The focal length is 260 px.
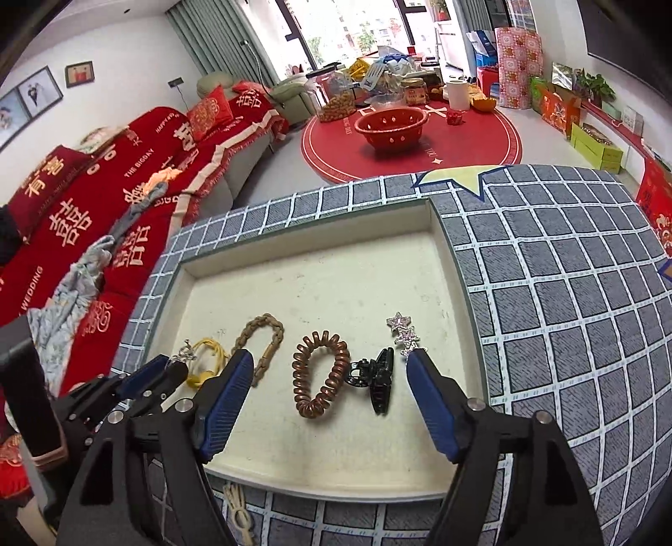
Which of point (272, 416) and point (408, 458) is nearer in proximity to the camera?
point (408, 458)

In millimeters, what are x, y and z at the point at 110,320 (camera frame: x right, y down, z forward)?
(-721, 109, 620)

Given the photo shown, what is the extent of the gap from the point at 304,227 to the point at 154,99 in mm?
2686

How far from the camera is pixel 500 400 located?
0.417ft

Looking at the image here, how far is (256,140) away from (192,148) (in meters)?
0.497

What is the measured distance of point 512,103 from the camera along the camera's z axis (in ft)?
4.382

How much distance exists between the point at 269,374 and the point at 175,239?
0.350 metres

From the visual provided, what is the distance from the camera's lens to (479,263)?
0.616 ft

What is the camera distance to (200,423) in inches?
2.68

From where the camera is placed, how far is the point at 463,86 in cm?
54.9

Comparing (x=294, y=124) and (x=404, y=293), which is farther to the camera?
(x=294, y=124)

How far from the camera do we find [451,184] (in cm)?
25.3

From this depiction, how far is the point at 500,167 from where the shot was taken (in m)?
0.240

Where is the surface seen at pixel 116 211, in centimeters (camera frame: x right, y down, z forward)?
(-120.7, -43.0, 105.6)

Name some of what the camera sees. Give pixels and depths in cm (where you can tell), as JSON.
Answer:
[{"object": "tray", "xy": [328, 273], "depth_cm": 23.2}, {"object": "spiral tie", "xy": [321, 378]}, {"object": "silver star clip", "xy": [403, 334], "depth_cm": 17.5}, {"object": "grey grid-patterned tabletop", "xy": [567, 294]}]

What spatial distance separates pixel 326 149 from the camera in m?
0.678

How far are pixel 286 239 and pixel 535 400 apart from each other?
249mm
